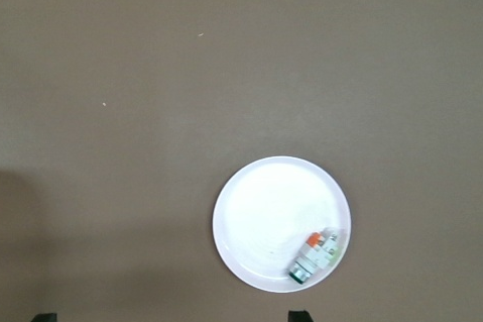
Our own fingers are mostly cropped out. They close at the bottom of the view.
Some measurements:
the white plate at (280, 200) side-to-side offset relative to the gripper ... 13 cm right
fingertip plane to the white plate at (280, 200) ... 38 cm
